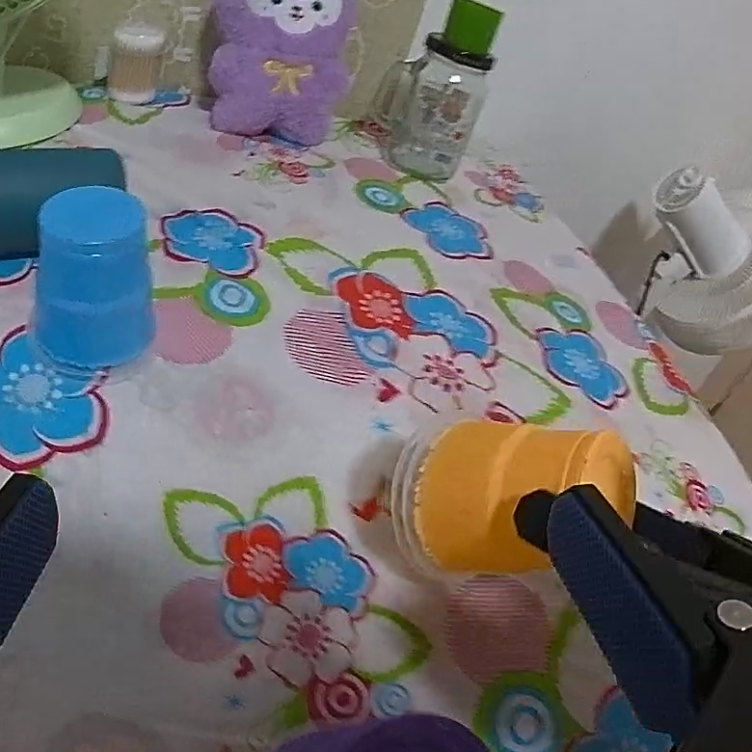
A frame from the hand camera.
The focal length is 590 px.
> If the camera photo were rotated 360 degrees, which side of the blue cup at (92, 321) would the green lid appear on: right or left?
right
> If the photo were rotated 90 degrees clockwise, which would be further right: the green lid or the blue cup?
the green lid
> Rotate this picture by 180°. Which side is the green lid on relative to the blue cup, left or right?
left
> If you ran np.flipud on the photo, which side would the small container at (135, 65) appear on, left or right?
left
